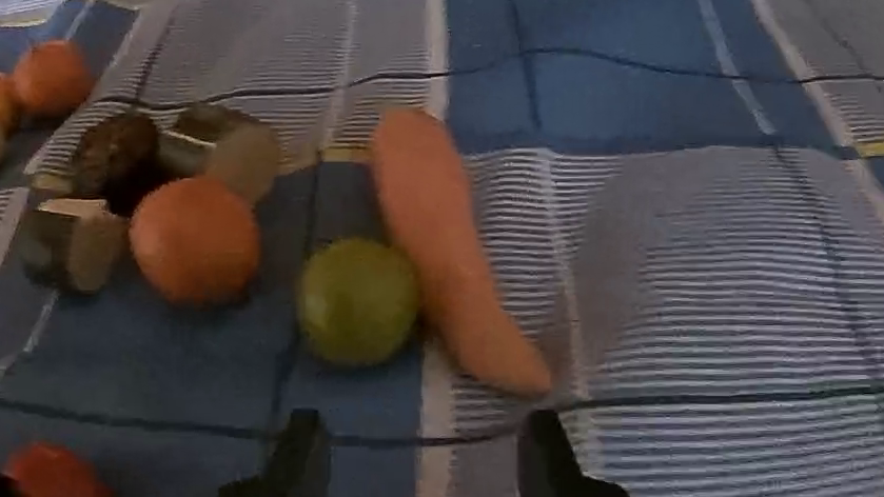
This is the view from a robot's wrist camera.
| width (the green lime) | 3.1 centimeters |
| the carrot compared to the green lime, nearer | The green lime |
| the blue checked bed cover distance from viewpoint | 17.5 centimeters |
